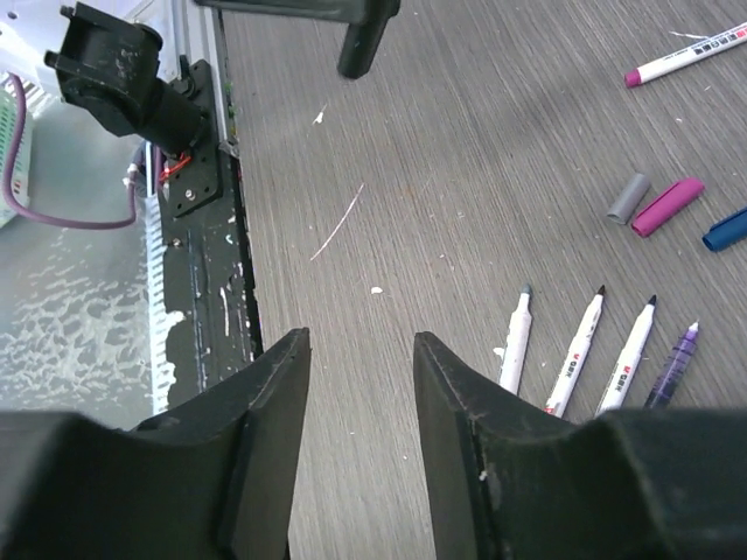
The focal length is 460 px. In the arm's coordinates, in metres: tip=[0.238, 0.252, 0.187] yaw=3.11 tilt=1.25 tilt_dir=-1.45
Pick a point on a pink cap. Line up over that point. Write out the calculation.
Pink cap: at (685, 189)
Where the gripper would land: (480, 394)
Gap right in the image: about 0.134 m
Gap up in the image: about 0.108 m
Image right, in the arm's axes = (cos(yaw), sin(yaw)) = (cos(3.11), sin(3.11)) = (-1.000, 0.032)
Image up, in the arm's axes = (-sin(yaw), cos(yaw)) = (-0.032, -1.000)
Move = gap right * image right + gap up * image up = 0.134 * (-1.000, 0.032) + 0.108 * (-0.032, -1.000) = (-0.137, -0.104) m
Target = tip + move = (0.238, 0.252) + (-0.137, -0.104) = (0.101, 0.148) m
Distance to move = sqrt((-0.137)^2 + (-0.104)^2) = 0.172 m
Lined up to begin with (within 0.02 m)? 0.172 >= 0.02, so no
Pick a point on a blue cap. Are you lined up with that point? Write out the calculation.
Blue cap: at (730, 230)
Where the gripper would land: (480, 394)
Gap right in the image: about 0.149 m
Gap up in the image: about 0.079 m
Image right, in the arm's axes = (cos(yaw), sin(yaw)) = (cos(3.11), sin(3.11)) = (-1.000, 0.032)
Image up, in the arm's axes = (-sin(yaw), cos(yaw)) = (-0.032, -1.000)
Move = gap right * image right + gap up * image up = 0.149 * (-1.000, 0.032) + 0.079 * (-0.032, -1.000) = (-0.152, -0.074) m
Target = tip + move = (0.238, 0.252) + (-0.152, -0.074) = (0.086, 0.178) m
Distance to move = sqrt((-0.152)^2 + (-0.074)^2) = 0.169 m
Lined up (within 0.02 m)? 0.169 >= 0.02, so no
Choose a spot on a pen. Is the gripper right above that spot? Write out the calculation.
Pen: at (628, 358)
Where the gripper would land: (480, 394)
Gap right in the image: about 0.088 m
Gap up in the image: about 0.014 m
Image right, in the arm's axes = (cos(yaw), sin(yaw)) = (cos(3.11), sin(3.11)) = (-1.000, 0.032)
Image up, in the arm's axes = (-sin(yaw), cos(yaw)) = (-0.032, -1.000)
Move = gap right * image right + gap up * image up = 0.088 * (-1.000, 0.032) + 0.014 * (-0.032, -1.000) = (-0.088, -0.011) m
Target = tip + move = (0.238, 0.252) + (-0.088, -0.011) = (0.150, 0.241) m
Distance to move = sqrt((-0.088)^2 + (-0.011)^2) = 0.089 m
Lined up (within 0.02 m)? 0.089 >= 0.02, so no
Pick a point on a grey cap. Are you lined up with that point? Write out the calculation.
Grey cap: at (623, 207)
Where the gripper would land: (480, 394)
Gap right in the image: about 0.101 m
Gap up in the image: about 0.106 m
Image right, in the arm's axes = (cos(yaw), sin(yaw)) = (cos(3.11), sin(3.11)) = (-1.000, 0.032)
Image up, in the arm's axes = (-sin(yaw), cos(yaw)) = (-0.032, -1.000)
Move = gap right * image right + gap up * image up = 0.101 * (-1.000, 0.032) + 0.106 * (-0.032, -1.000) = (-0.104, -0.103) m
Target = tip + move = (0.238, 0.252) + (-0.104, -0.103) = (0.134, 0.149) m
Distance to move = sqrt((-0.104)^2 + (-0.103)^2) = 0.146 m
Lined up (within 0.02 m)? 0.146 >= 0.02, so no
